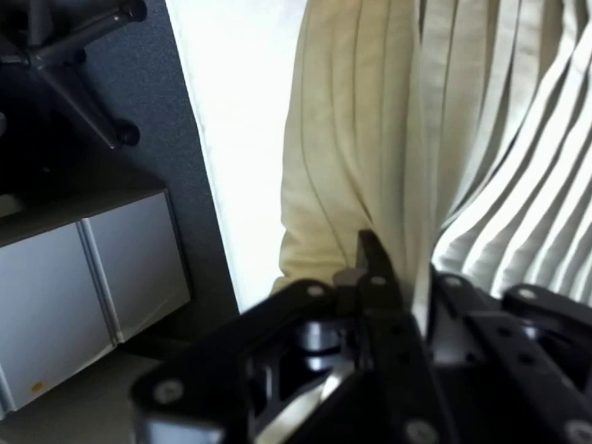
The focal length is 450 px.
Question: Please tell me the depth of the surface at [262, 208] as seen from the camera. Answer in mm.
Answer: 599 millimeters

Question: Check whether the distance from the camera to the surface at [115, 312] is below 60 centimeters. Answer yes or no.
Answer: No

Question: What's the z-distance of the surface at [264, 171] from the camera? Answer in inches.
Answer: 22.8 inches

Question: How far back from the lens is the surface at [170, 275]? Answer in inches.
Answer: 53.2 inches

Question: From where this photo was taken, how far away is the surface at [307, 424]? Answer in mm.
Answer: 81 millimeters

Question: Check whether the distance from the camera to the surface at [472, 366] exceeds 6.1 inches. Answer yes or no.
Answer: No

